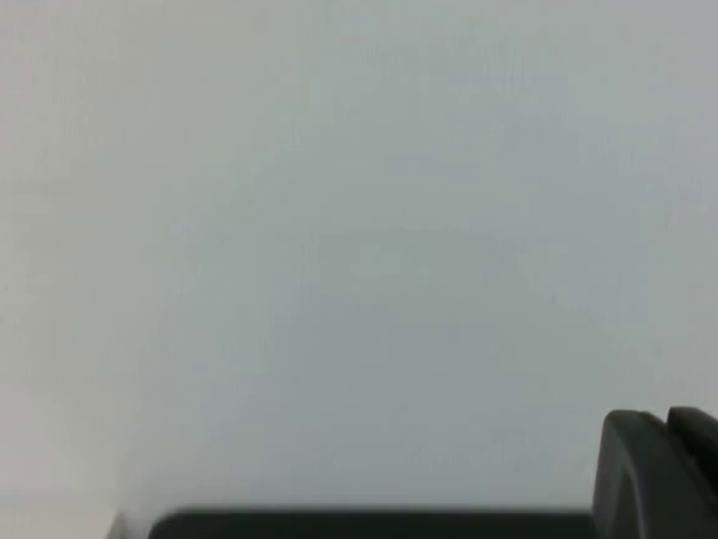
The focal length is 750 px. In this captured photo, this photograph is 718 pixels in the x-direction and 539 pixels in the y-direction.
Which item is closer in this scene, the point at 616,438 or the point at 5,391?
the point at 616,438

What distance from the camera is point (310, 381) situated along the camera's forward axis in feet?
1.926

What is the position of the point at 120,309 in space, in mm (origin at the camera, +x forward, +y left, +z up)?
(561, 177, -30)

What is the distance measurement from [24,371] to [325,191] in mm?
272

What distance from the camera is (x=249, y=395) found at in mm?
590

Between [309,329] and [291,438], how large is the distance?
10.0 cm

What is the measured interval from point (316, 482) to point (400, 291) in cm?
18.5

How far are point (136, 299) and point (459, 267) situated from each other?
240mm

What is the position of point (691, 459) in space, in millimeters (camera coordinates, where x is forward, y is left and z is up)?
(95, -42, -24)

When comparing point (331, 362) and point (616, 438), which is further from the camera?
point (331, 362)

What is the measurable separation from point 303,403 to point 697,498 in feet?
1.721

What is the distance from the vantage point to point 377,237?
0.544m

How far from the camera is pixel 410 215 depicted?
0.539 meters

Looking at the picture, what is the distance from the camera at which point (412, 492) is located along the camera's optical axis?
0.631 m

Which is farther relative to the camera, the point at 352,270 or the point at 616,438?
the point at 352,270

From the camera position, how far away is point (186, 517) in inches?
24.80

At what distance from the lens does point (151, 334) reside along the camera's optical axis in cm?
56.9

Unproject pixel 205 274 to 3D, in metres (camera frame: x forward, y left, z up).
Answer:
(0.551, 0.112, -0.004)

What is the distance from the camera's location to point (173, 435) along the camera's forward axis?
23.76 inches

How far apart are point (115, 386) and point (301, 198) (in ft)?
0.695

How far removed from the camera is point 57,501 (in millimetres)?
627
